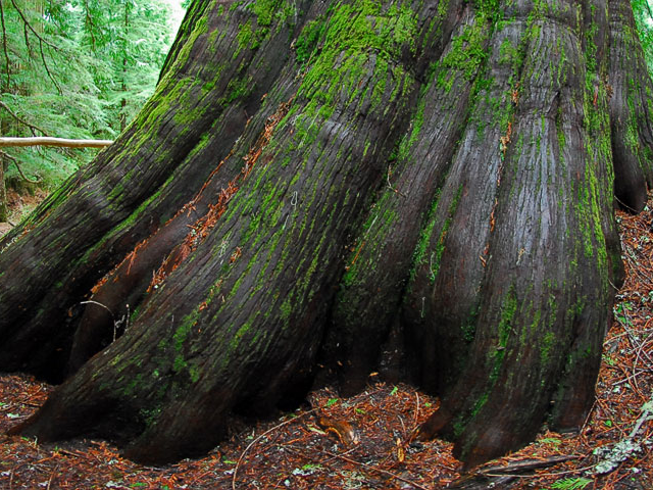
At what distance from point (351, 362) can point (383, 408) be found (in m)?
0.34

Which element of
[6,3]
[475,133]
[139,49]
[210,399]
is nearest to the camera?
[210,399]

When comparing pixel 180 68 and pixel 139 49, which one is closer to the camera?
pixel 180 68

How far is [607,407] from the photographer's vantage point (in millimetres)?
2677

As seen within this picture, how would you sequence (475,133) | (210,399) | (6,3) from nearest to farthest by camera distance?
(210,399), (475,133), (6,3)

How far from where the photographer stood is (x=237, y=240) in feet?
9.27

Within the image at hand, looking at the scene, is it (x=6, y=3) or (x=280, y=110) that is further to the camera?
(x=6, y=3)

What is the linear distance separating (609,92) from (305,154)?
2766mm

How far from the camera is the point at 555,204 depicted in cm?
284

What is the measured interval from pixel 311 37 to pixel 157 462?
2.89 meters

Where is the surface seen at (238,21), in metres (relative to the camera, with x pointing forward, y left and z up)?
(3.48, 0.62, 1.56)

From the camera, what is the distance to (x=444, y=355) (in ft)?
9.51

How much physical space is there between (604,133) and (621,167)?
30.2 inches

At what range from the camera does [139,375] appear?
2674 mm

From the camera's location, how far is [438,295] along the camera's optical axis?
2.94m

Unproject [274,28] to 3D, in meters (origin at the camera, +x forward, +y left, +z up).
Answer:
(3.54, 0.37, 1.54)

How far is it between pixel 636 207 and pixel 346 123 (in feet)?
8.47

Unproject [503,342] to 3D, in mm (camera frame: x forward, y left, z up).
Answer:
(2621, -934, -514)

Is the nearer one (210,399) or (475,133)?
(210,399)

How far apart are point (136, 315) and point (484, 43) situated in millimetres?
2907

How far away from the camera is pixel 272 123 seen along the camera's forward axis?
3312mm

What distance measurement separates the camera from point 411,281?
10.1ft

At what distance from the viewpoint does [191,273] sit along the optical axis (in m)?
2.79
